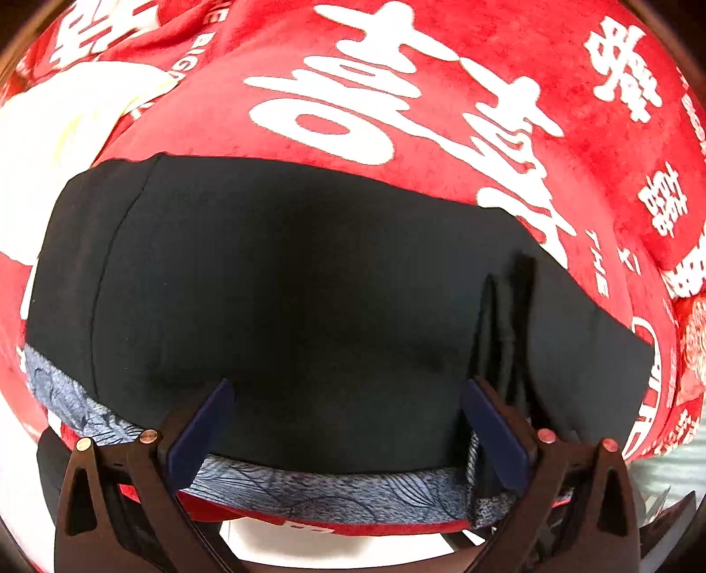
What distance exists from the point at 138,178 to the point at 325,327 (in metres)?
0.148

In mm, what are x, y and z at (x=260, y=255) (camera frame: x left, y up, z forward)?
(42, 22, 128)

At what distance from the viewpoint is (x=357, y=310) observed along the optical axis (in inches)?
5.24

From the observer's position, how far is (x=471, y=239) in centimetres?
14.8

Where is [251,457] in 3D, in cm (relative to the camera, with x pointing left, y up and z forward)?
(4.6, -7.6, 11.0)

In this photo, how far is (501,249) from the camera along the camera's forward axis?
14.9cm

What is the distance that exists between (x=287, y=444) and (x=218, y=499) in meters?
0.052

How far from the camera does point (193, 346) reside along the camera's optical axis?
0.376 feet

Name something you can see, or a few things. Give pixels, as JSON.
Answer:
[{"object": "red character-printed cloth", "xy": [441, 66]}]

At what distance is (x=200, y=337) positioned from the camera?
0.116 meters

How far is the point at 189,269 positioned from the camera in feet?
0.393

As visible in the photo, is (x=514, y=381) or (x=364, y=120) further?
(x=364, y=120)

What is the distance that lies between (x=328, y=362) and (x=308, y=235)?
64mm

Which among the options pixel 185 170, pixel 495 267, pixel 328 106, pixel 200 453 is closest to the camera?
pixel 200 453

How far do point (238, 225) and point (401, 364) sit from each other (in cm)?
11.0

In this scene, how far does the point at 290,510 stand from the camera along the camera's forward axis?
106 millimetres

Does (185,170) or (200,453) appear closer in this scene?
(200,453)

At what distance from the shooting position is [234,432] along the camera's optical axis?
111mm
